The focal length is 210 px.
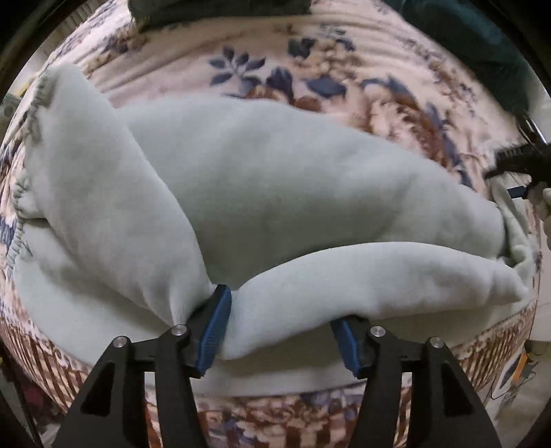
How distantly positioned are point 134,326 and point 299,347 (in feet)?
0.453

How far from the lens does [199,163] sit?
108mm

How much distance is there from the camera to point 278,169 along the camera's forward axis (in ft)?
0.371

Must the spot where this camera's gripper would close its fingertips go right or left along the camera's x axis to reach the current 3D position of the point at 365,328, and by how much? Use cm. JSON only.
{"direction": "right", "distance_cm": 3.9}

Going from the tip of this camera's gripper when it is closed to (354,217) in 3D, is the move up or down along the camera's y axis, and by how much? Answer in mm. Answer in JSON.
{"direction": "up", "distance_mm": 44}

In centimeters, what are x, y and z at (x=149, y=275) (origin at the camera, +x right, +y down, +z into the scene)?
(-6.6, 2.2, 9.3)

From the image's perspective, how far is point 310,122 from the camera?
0.404 feet

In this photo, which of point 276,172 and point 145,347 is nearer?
point 145,347

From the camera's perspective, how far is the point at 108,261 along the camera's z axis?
0.097 m

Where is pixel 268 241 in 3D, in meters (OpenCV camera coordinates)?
(-0.006, 0.005, 0.123)

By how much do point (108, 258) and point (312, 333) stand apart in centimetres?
15.5

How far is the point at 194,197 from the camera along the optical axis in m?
0.110

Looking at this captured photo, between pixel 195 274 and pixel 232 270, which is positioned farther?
pixel 232 270

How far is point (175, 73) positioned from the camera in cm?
17.3

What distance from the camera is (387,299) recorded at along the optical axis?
9.3 cm

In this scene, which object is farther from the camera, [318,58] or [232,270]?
[318,58]

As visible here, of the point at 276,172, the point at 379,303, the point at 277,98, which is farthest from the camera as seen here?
the point at 277,98

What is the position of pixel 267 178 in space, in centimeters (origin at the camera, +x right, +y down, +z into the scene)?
(-0.6, -3.0, 11.3)

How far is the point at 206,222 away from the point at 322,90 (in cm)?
19.0

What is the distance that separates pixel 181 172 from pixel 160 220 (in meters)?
0.030

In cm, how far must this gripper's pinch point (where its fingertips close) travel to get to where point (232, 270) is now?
3.0

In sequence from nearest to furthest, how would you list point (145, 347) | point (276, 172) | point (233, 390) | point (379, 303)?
point (145, 347) → point (379, 303) → point (276, 172) → point (233, 390)

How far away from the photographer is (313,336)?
0.151 meters

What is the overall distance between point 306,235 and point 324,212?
0.017m

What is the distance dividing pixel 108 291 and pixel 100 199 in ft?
0.307

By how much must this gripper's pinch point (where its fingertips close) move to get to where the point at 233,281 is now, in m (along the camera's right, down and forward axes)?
(-0.029, -0.003, 0.004)

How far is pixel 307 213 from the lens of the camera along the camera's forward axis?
4.66 inches
